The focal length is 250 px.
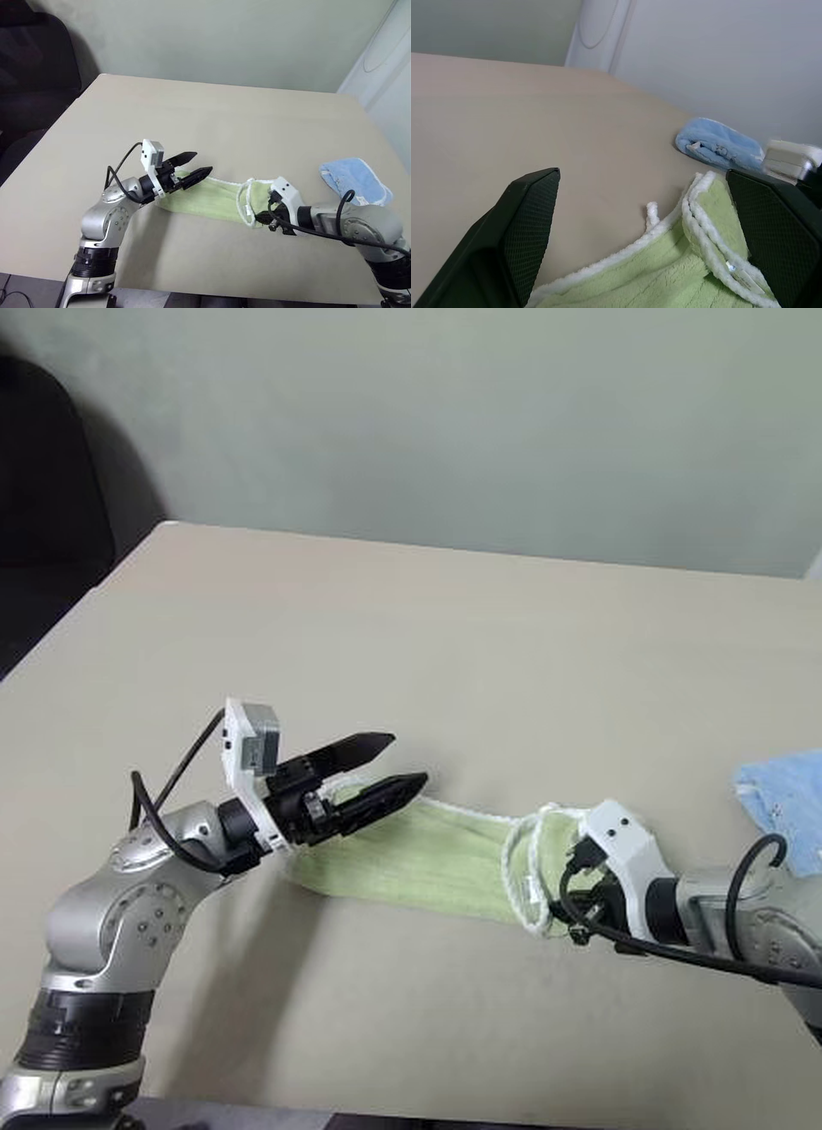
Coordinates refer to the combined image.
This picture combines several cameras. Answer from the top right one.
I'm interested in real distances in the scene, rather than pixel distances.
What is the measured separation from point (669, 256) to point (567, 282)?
3.08 inches

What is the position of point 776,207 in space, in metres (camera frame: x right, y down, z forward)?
(0.045, 0.015, 0.071)

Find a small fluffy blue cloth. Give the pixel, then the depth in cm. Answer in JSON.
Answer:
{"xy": [719, 143], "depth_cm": 40.6}

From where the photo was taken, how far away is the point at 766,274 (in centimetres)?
7.6

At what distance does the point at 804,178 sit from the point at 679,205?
0.104 metres

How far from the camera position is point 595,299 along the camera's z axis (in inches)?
6.04

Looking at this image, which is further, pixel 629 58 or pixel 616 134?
pixel 629 58

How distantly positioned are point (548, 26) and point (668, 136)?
637mm

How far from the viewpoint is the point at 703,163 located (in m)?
0.413

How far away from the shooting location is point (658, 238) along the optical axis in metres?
0.204

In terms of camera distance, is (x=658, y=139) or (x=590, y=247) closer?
(x=590, y=247)

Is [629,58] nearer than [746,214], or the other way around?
[746,214]

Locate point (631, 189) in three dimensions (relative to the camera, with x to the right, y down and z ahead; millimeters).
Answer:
(15, 37, 274)

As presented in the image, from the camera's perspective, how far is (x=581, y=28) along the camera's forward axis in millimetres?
925

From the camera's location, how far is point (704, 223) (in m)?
0.201

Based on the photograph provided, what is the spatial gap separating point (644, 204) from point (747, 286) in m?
0.111

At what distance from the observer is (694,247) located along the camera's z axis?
19.5cm

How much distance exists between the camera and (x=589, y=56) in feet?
3.101
